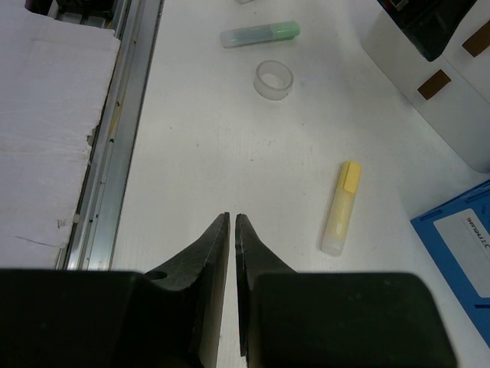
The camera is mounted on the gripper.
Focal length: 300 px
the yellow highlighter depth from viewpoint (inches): 13.2
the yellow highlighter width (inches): 0.8
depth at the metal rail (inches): 13.4
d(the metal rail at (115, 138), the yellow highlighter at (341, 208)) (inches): 10.5
